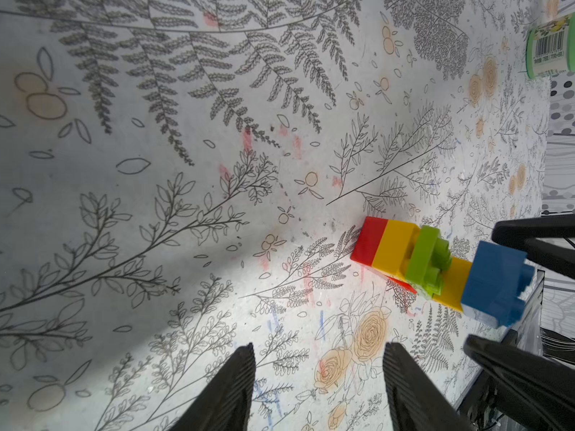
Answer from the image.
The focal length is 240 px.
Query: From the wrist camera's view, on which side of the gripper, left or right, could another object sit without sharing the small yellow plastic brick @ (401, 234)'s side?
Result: left
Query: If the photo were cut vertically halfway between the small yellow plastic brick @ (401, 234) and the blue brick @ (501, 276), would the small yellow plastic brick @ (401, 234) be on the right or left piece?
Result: left
